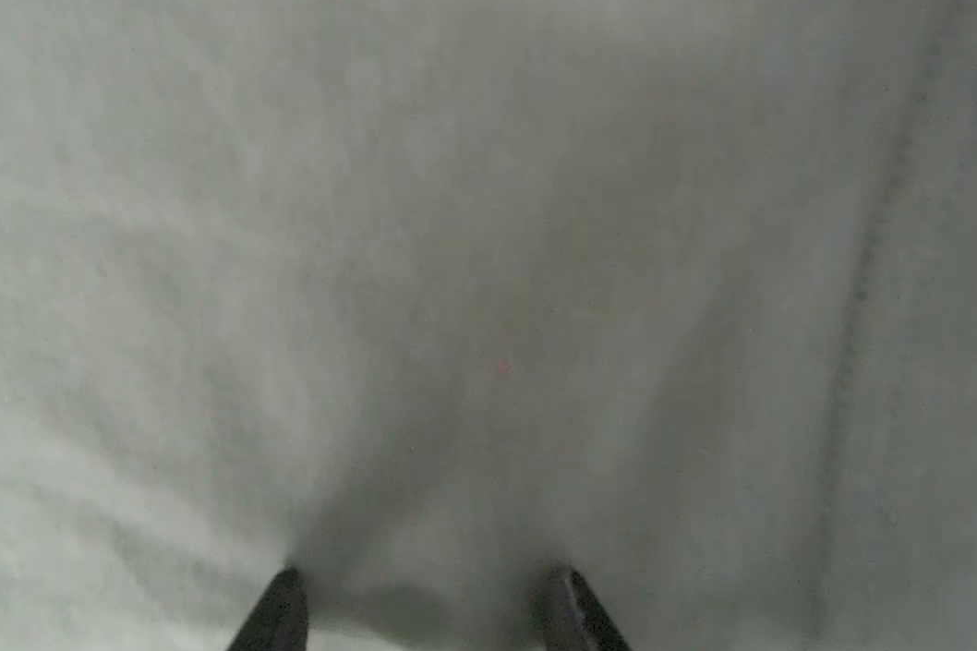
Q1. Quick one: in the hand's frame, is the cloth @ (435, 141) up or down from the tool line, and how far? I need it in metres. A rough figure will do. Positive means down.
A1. -0.06

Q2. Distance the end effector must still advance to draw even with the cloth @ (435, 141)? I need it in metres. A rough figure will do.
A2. 0.01

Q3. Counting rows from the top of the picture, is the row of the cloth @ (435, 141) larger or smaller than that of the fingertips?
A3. Smaller

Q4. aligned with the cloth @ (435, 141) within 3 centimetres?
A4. No

